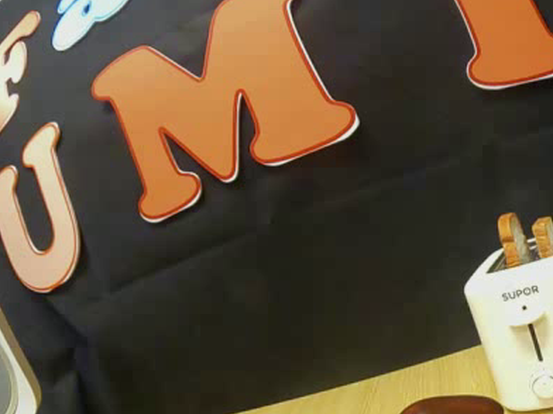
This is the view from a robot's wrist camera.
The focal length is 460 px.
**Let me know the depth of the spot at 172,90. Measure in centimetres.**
approx. 67.0 cm

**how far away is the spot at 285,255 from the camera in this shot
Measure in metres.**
approx. 0.648 m

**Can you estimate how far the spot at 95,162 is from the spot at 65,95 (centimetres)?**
approx. 18.3 cm

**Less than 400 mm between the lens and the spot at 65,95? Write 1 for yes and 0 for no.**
0

